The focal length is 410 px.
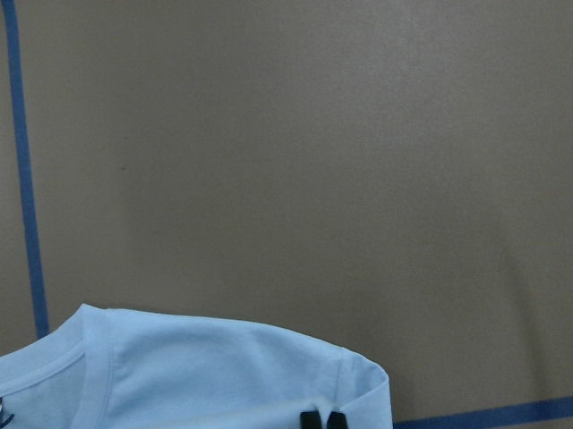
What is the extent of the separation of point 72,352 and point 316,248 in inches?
6.65

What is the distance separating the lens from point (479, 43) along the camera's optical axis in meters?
0.24

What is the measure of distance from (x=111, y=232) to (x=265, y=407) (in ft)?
0.48

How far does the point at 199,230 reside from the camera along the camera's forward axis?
26.0 cm

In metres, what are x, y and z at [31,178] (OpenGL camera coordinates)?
(-0.178, 0.024, -0.288)

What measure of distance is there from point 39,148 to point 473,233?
0.29m

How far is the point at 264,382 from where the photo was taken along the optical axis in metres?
0.24

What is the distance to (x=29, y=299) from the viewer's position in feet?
0.90

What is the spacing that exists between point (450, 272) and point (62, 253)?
0.805 ft

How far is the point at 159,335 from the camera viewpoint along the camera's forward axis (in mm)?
253

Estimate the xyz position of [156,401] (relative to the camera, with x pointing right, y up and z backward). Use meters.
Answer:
(-0.079, -0.114, -0.249)

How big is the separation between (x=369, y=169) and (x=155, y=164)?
0.14 m

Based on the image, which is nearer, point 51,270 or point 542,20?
point 542,20

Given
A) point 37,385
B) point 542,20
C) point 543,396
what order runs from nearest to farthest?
1. point 543,396
2. point 542,20
3. point 37,385

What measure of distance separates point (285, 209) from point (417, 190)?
0.257 ft

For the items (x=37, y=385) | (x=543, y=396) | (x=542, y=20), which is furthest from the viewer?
(x=37, y=385)

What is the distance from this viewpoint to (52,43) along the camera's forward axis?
299 millimetres

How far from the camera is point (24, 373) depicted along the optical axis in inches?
10.52

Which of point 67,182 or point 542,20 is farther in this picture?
point 67,182

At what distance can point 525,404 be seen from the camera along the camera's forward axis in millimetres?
216

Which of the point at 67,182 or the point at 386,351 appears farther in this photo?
the point at 67,182

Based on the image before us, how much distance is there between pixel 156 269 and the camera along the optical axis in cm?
26.2

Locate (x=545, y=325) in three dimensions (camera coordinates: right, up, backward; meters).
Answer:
(0.137, -0.060, -0.219)
